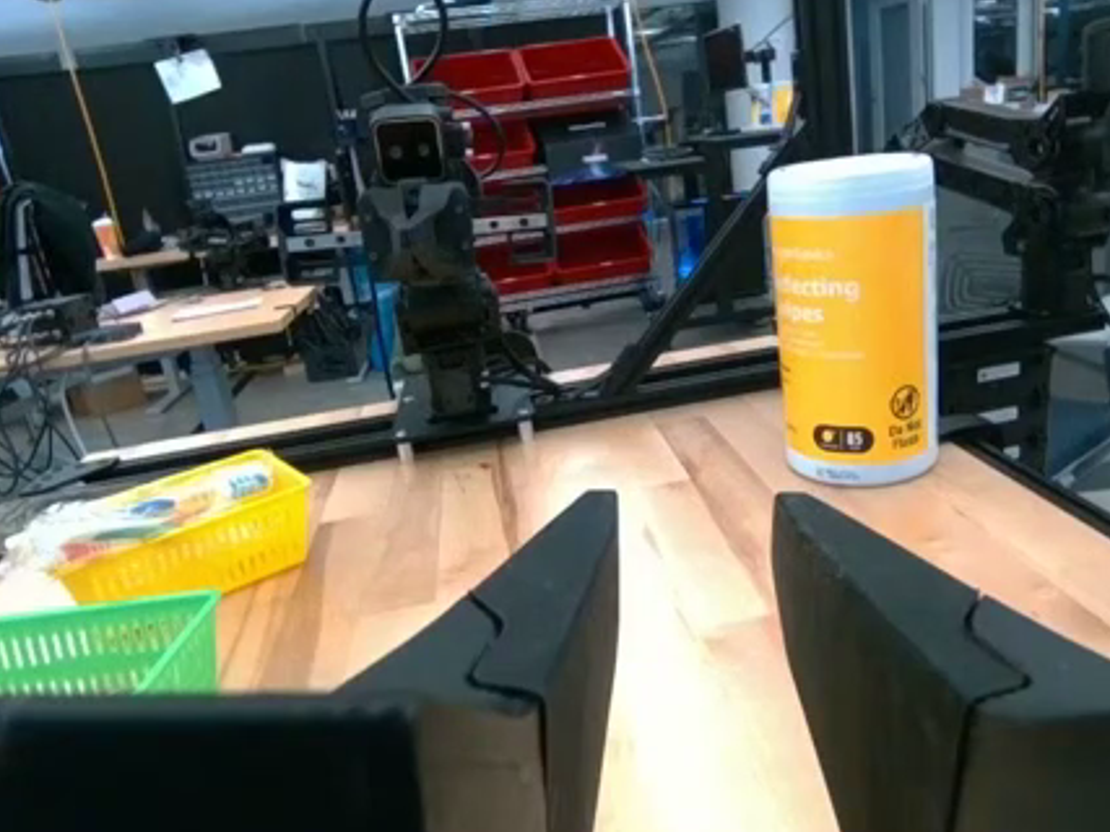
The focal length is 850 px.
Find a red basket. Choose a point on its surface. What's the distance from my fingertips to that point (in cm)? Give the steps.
Where the fingertips would meet: pixel (701, 537), depth ≈ 11.0 cm
Red basket: pixel (573, 68), depth ≈ 402.2 cm
Forward = object depth - fingertip depth = 402.2 - 11.0 = 391.2 cm
Right of the fingertips ≈ -24.9 cm
Down from the fingertips ≈ -155.4 cm
Total distance = √(forward² + right² + down²) = √(391.2² + (-24.9)² + (-155.4)²) = 421.7 cm
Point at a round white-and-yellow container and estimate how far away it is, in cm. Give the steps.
Location: (851, 204)
Edge pixels: (777, 321), (933, 318)
Size in the image = √((933 - 777)² + (321 - 318)²) = 156 px
Real size ≈ 9.9 cm
Depth = focal length · real size / size in the image = 850 · 9.9 / 156 = 53.9 cm
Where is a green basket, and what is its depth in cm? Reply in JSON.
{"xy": [133, 646], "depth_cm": 42.9}
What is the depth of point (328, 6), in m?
4.425
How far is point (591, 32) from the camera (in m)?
4.319
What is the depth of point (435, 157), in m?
0.587
